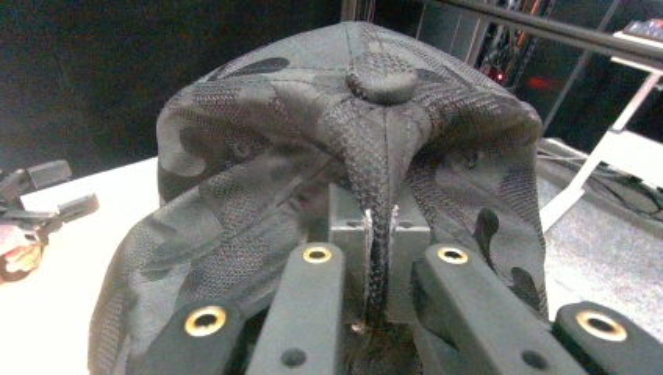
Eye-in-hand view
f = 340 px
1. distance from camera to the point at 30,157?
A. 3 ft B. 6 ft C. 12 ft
A. 3 ft
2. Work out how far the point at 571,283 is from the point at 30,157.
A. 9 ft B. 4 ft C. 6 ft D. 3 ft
C. 6 ft
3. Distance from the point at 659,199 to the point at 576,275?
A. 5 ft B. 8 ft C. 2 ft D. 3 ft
D. 3 ft
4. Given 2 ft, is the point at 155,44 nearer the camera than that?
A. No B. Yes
A. No
